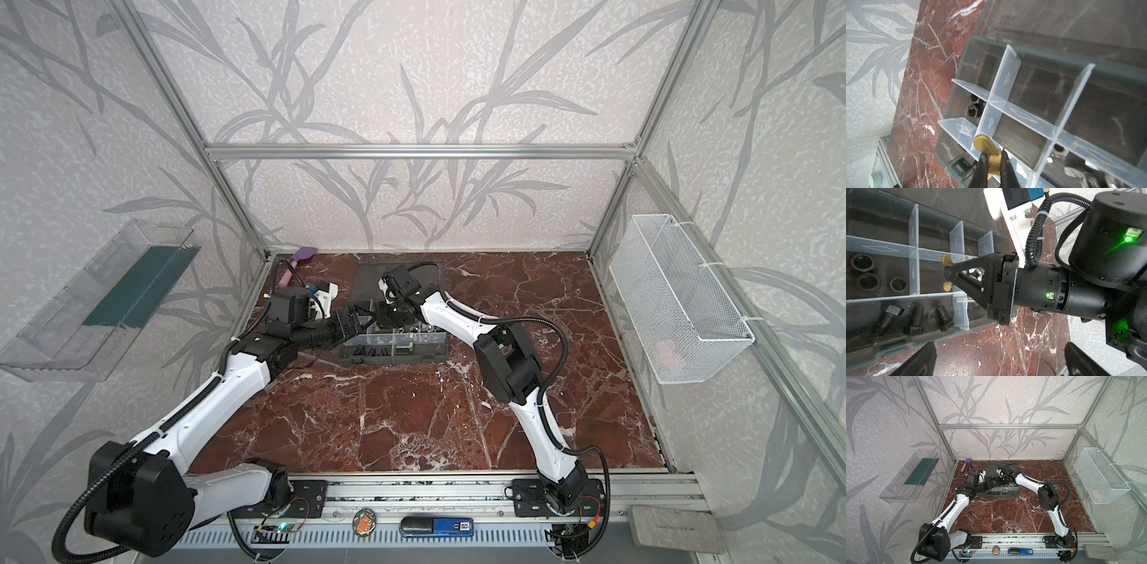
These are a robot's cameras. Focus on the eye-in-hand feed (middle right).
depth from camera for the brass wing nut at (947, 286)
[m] 0.20 m
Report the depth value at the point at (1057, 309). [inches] 6 in
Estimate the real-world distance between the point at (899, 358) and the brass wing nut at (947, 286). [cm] 12 cm
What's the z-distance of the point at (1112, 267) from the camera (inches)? 4 in
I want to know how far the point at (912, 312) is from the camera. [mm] 218 mm
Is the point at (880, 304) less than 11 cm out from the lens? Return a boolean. False
